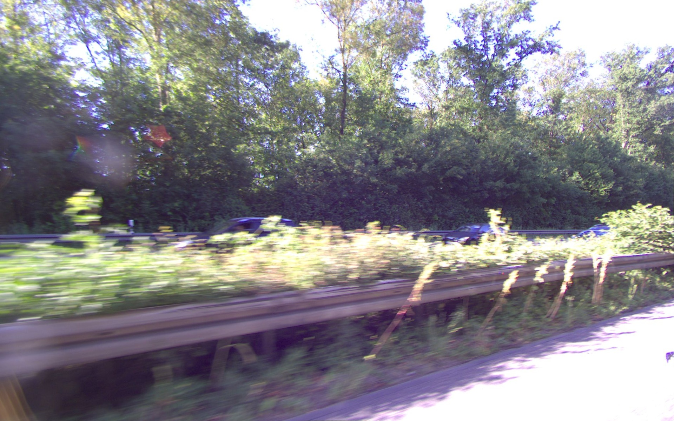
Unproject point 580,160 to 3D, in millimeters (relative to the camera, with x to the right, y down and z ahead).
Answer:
(29042, -6049, 41656)

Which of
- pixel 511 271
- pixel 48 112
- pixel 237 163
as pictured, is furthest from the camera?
pixel 237 163

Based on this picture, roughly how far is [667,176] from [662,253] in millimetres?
56184

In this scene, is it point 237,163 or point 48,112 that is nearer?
point 48,112

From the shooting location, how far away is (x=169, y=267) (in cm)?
293

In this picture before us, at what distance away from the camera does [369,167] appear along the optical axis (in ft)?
78.5

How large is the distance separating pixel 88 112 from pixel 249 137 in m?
14.2

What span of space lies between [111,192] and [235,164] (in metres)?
6.23

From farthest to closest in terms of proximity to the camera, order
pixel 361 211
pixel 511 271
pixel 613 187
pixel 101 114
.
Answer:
1. pixel 613 187
2. pixel 361 211
3. pixel 101 114
4. pixel 511 271

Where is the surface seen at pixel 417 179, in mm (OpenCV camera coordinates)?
(5973, -2448, 26412)

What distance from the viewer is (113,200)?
1704 centimetres

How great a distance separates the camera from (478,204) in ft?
103

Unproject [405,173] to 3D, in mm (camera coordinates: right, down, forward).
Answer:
(5007, -2858, 26057)

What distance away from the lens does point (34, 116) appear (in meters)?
14.3

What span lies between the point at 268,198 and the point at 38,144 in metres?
11.8

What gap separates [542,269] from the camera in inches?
193

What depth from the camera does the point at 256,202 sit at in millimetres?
21166

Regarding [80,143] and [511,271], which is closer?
[511,271]

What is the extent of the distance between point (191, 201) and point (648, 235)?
62.2ft

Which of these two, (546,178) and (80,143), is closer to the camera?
(80,143)

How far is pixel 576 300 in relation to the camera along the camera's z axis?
18.4ft

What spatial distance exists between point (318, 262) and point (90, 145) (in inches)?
795

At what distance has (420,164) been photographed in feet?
87.2
